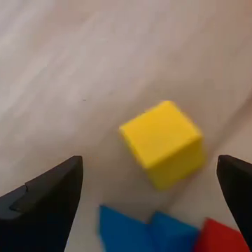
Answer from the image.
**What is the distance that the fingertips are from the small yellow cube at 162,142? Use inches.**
0.6

